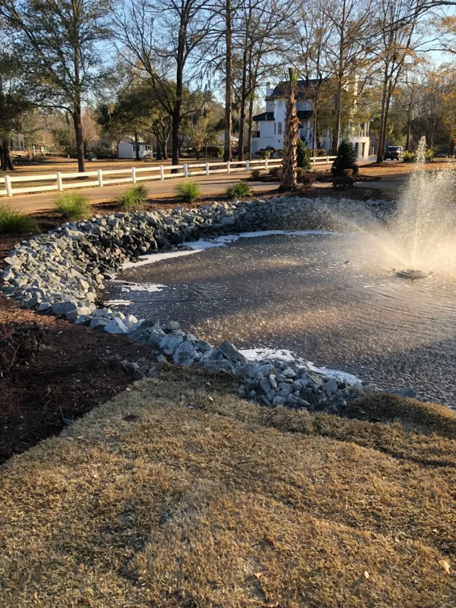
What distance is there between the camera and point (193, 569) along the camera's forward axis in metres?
2.25

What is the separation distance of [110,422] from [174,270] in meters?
7.57

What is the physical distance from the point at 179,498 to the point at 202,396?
1450 millimetres

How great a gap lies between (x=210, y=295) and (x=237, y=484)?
6.20m

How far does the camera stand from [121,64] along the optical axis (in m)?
33.1

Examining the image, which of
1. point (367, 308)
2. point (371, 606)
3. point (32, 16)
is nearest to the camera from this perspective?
point (371, 606)

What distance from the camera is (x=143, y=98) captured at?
42.2 meters

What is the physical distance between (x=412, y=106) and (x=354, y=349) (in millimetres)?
59067

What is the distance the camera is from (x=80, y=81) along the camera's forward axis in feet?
72.6

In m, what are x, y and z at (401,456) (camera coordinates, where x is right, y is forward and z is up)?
(1.22, 3.31, -1.08)

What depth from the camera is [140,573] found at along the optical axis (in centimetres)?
223

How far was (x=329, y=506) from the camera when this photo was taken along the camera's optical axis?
2.71 metres

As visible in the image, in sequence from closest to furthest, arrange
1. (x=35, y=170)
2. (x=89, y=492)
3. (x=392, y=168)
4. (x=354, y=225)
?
(x=89, y=492)
(x=354, y=225)
(x=392, y=168)
(x=35, y=170)

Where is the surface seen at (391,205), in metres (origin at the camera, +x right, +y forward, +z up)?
(6.25, 17.98, 3.76)

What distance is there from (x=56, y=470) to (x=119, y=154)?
65.0 m

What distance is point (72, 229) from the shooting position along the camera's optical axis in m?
11.9

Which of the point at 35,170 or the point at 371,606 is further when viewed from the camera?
the point at 35,170

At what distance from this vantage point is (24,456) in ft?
10.4

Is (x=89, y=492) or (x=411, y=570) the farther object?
(x=89, y=492)

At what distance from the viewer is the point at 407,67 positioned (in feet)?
105

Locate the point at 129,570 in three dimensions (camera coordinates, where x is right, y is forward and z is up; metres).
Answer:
(-0.47, 2.26, -1.28)

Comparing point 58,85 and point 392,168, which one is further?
point 392,168

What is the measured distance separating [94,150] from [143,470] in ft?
229
